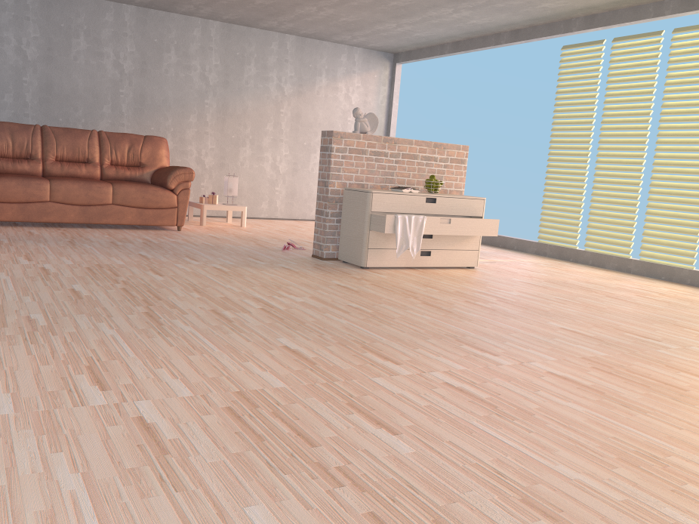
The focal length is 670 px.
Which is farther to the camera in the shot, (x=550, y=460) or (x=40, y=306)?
(x=40, y=306)

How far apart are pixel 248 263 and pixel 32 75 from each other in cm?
430

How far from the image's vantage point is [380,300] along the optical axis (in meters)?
3.98

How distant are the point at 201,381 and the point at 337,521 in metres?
0.97

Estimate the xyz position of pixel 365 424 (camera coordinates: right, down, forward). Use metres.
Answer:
(0.05, 0.49, 2.00)

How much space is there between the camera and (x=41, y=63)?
24.6 ft

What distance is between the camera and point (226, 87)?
339 inches

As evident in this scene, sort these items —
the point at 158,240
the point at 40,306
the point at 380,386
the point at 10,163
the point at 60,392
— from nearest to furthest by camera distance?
the point at 60,392 → the point at 380,386 → the point at 40,306 → the point at 158,240 → the point at 10,163

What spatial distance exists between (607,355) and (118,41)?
6872 mm

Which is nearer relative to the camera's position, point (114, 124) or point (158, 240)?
point (158, 240)

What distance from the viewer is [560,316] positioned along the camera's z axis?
3.95m

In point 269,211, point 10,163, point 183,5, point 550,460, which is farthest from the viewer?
point 269,211

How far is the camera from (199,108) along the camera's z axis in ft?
27.8

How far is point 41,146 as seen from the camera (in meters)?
6.73

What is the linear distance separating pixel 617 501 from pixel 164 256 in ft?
13.2

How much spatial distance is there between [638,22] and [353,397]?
562 centimetres

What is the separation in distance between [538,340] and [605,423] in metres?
1.11

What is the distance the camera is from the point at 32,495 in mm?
1430

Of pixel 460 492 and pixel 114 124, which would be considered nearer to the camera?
pixel 460 492

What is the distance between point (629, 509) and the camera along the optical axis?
1.61 metres

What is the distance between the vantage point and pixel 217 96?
8.57 metres

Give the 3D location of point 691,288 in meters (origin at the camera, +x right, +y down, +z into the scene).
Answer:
(2.86, 0.22, 5.65)

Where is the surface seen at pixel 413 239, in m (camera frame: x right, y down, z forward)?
(0.49, -0.17, 5.13)
